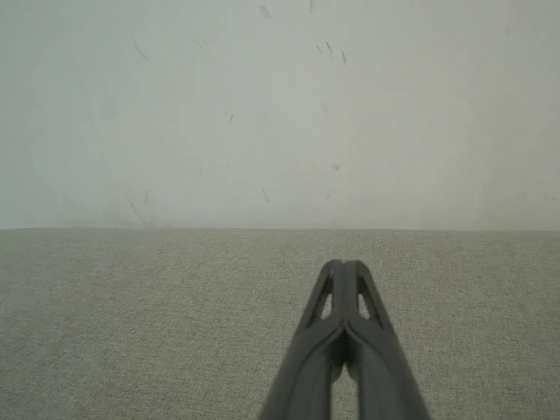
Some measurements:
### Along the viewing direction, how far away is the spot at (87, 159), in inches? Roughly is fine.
about 28 in

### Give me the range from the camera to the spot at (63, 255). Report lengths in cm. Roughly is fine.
about 50 cm

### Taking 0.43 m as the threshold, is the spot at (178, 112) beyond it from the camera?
yep

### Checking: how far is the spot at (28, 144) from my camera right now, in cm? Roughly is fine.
about 74 cm

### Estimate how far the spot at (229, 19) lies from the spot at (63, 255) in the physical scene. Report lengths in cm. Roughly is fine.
about 37 cm

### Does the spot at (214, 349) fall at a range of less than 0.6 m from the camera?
yep

